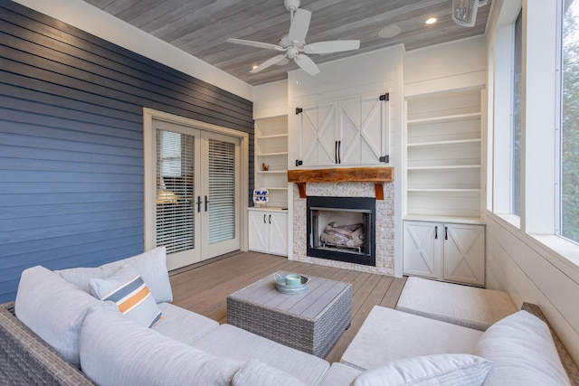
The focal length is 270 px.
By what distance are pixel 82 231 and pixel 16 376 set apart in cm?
223

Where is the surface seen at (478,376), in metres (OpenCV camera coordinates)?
(0.56, 0.54, 0.80)

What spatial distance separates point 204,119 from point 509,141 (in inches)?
161

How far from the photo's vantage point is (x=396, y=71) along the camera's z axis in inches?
154

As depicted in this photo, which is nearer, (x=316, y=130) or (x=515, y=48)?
(x=515, y=48)

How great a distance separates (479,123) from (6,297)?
5840mm

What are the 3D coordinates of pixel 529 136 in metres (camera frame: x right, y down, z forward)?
(1.50, -0.36, 1.70)

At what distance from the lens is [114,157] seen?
330 cm

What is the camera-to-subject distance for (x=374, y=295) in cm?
328

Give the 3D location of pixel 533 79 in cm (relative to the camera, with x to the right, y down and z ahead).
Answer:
(152, -71, 169)

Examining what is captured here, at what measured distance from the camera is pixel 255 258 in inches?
194

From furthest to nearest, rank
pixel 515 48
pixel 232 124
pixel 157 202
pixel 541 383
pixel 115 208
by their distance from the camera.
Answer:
pixel 232 124
pixel 157 202
pixel 115 208
pixel 515 48
pixel 541 383

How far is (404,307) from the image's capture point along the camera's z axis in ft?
6.46

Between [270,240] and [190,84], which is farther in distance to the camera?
[270,240]

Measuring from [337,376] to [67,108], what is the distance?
139 inches

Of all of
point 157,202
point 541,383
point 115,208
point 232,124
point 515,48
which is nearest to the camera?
point 541,383

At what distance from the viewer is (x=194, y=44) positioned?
3.92m

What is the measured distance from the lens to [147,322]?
1569 mm

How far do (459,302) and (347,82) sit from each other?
338 cm

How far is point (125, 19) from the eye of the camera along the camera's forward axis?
11.0 feet

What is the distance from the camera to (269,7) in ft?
10.1

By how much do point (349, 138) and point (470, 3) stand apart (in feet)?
7.50

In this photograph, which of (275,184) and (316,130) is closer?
(316,130)
